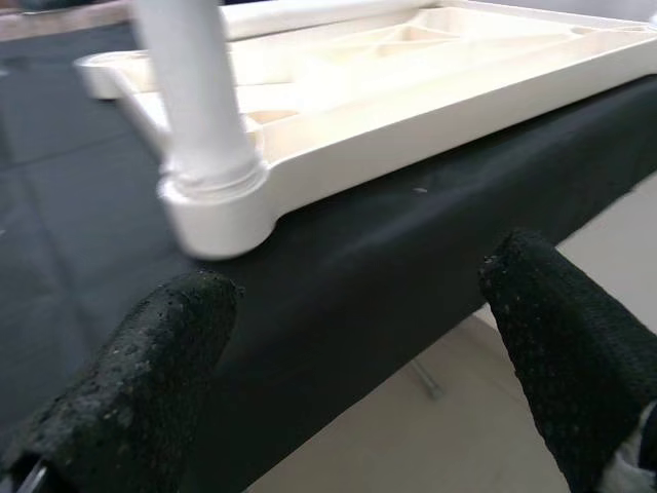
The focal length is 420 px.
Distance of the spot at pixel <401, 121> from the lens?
I'd estimate 25.0 cm.
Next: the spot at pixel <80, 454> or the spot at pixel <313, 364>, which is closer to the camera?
Going with the spot at pixel <80, 454>.
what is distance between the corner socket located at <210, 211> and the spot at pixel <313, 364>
Best guess: 9.2 cm.
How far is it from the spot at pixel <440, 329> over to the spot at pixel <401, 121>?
Roughly 13.7 cm in a straight line.
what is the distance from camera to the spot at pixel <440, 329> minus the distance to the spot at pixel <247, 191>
8.0 cm behind.
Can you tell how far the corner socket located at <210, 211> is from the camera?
Depth: 19.2 cm.
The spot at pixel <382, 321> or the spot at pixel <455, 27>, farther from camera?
The spot at pixel <455, 27>.
